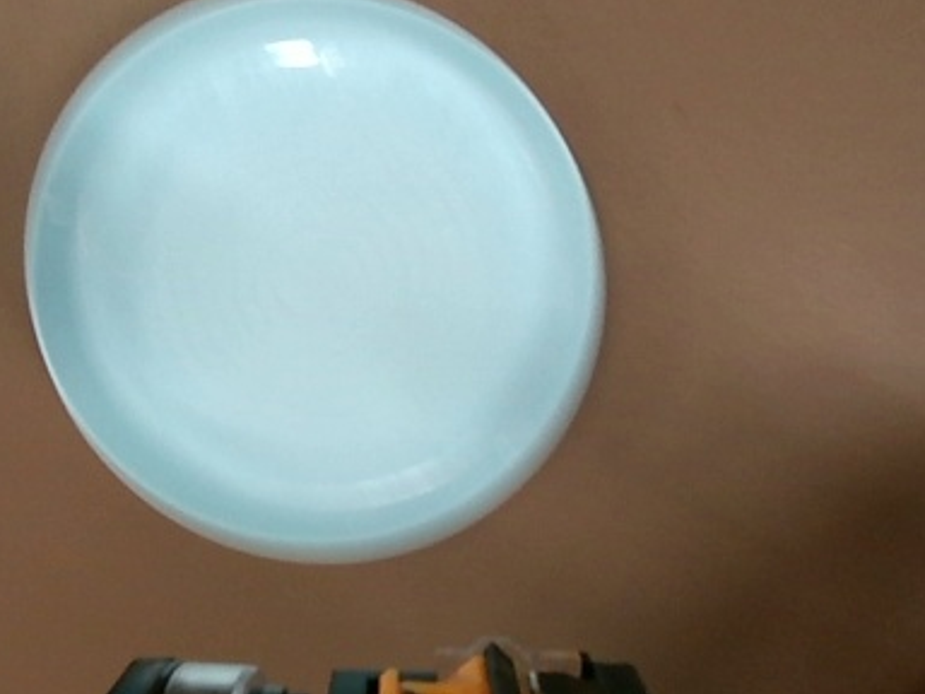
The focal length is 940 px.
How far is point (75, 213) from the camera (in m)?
0.307
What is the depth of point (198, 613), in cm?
35.8
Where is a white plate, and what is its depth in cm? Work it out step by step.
Pixel: (319, 280)
Opposite edges: (104, 62), (523, 481)
Size in pixels = sqrt((523 - 104)^2 + (481 - 62)^2) = 593 px
Actual size ≈ 19.5 cm
Depth = focal length * actual size / size in pixels = 940 * 19.5 / 593 = 30.9 cm
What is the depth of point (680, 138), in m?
0.314
